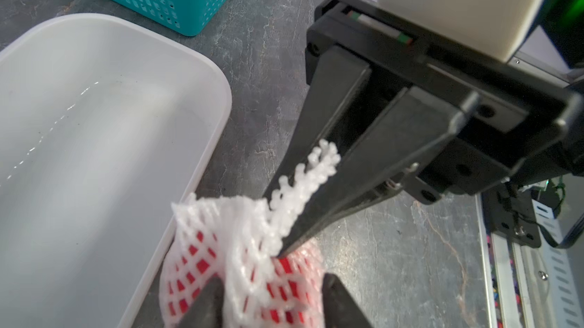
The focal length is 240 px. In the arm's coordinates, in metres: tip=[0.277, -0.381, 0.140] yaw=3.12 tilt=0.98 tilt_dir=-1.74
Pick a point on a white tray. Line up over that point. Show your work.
White tray: at (226, 105)
Spot straight below the gripper: (238, 289)
Gap right in the picture ≈ -0.025 m
Gap up in the picture ≈ 0.127 m
Picture right, in the arm's axes = (cos(yaw), sin(yaw)) = (cos(3.12), sin(3.12)) = (-1.000, 0.022)
Picture up, in the arm's axes = (-sin(yaw), cos(yaw)) = (-0.022, -1.000)
Move = gap right × picture right + gap up × picture up = -0.025 × (-1.000, 0.022) + 0.127 × (-0.022, -1.000) = (0.022, -0.128) m
New position = tip + move = (0.277, -0.381) + (0.022, -0.128) = (0.299, -0.509) m
Distance to move = √(0.022² + (-0.128)²) = 0.130 m
Lined up already (within 0.02 m)? 0.130 ≥ 0.02, so no
